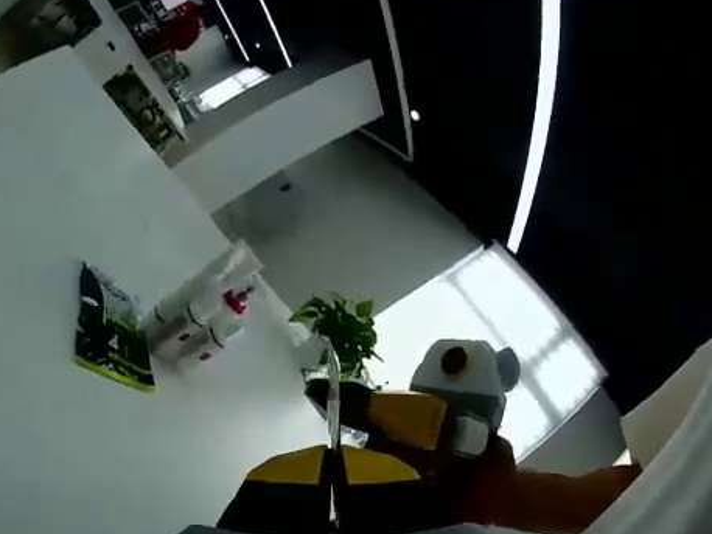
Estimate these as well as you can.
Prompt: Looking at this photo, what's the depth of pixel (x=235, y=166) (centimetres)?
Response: 277

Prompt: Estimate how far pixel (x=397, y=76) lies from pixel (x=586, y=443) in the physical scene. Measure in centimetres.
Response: 367

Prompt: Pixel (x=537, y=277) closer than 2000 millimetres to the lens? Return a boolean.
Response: false

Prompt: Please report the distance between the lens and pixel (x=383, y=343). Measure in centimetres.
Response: 275

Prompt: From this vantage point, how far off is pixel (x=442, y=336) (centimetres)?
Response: 270

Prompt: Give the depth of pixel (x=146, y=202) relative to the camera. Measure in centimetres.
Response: 64

